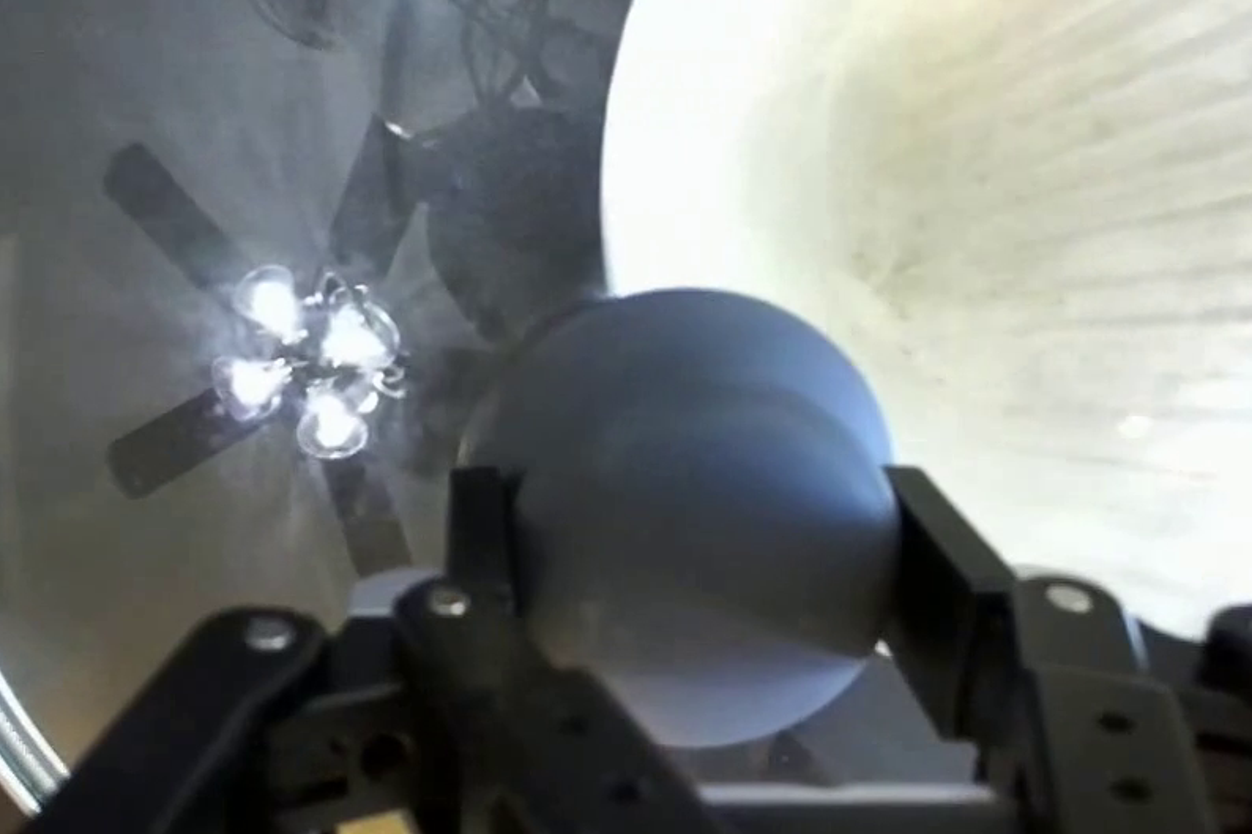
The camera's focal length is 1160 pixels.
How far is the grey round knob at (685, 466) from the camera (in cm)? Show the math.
True span ≈ 6.4 cm
Edges: (628, 296), (776, 732)
Span in pixels = √((776 - 628)² + (732 - 296)²) = 460 px
Depth = focal length · true span / span in pixels = 1160 · 6.4 / 460 = 16.1 cm
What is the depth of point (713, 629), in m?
0.148
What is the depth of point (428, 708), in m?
0.112
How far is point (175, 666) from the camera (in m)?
0.113
